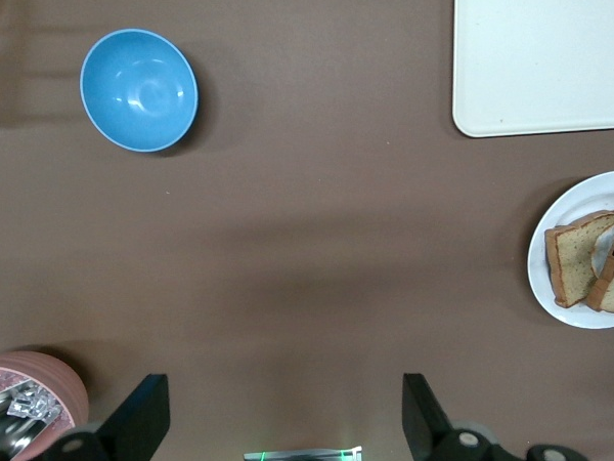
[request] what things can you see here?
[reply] a blue bowl, a white tray, bread slices on a white plate, a pink container with shiny things in it, a partly visible object at the bottom edge and two black gripper fingers.
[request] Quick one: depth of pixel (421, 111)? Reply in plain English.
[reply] Pixel (421, 111) sits about 50.9 centimeters away.
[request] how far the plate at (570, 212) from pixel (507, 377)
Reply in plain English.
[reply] Somewhere around 26.8 centimeters.
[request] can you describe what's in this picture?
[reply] it's a view down onto a brown surface with a blue bowl, a white tray, a white plate of sliced bread and a pink container spread around the edges, with dark gripper fingers at the bottom.
